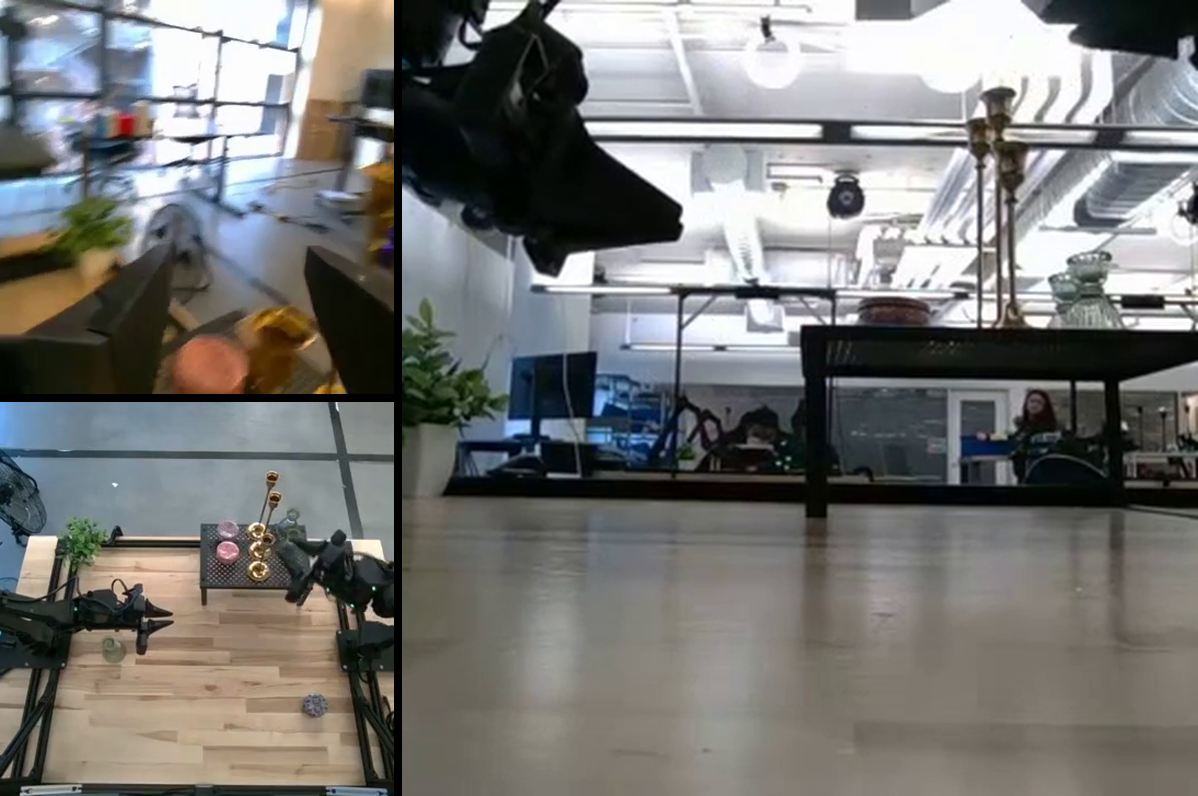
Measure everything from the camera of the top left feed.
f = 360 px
Question: How far does the arm still need to advance before the fingertips are even with the pink cup at (207, 368)? Round it.
Answer: About 14 centimetres

Question: Am I supposed to move up or down in my camera frame to point at the pink cup at (207, 368)?
Answer: Down

